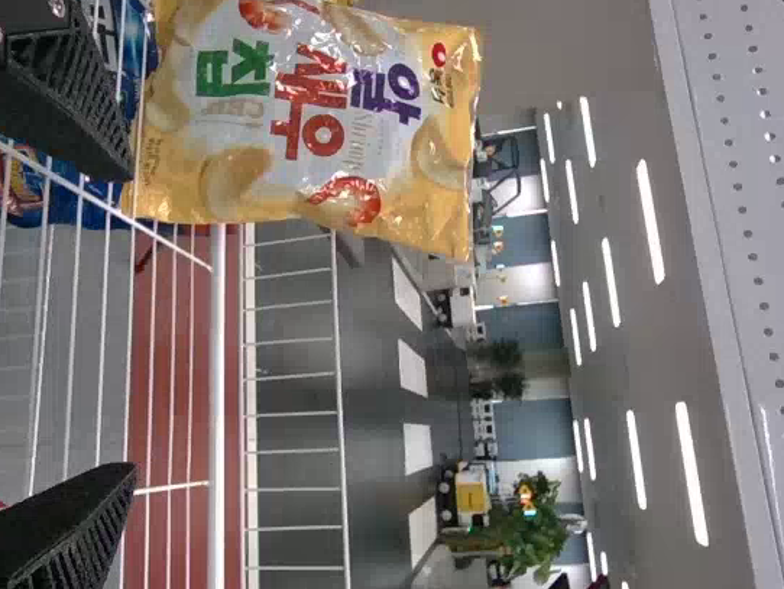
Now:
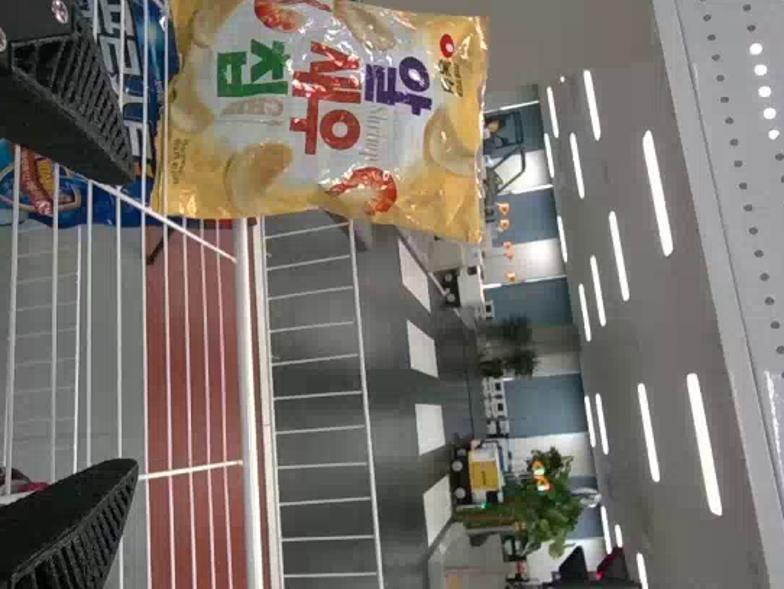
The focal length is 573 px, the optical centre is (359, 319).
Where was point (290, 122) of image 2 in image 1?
[270, 125]
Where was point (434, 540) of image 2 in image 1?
[418, 562]
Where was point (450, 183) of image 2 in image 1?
[437, 196]
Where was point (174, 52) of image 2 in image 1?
[153, 49]
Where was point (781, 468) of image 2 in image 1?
[778, 508]
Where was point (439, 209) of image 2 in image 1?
[424, 222]
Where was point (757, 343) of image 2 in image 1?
[754, 375]
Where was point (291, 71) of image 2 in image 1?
[274, 72]
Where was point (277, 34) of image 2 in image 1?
[261, 33]
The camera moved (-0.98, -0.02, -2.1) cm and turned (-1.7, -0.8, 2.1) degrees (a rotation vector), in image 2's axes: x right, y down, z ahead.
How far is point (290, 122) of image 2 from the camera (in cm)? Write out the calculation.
In image 1: (270, 125)
Lens distortion: small
Corrected for the turn = (270, 125) rotated by (1.7, 0.8, -2.1) degrees = (270, 110)
Shift in x = 270 − 290 = -20 px
Pixels from centre = 270 − 359 = -89 px
Depth = (focal length × move right − pixels from centre × move ahead) ÷ shift = (573 × (-0.98) − (-89) × (-2.1)) ÷ (-20) = (-561.54 − 186.9) ÷ (-20) = -748.44 ÷ (-20) = 37.4 cm
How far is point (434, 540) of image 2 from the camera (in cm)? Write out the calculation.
In image 1: (418, 562)
Lens distortion: small
Corrected for the turn = (418, 562) rotated by (1.7, 0.8, -2.1) degrees = (434, 540)
Shift in x = 434 − 434 = 0 px, too small to triangulate
Estimated depth ≈ 547.7 cm
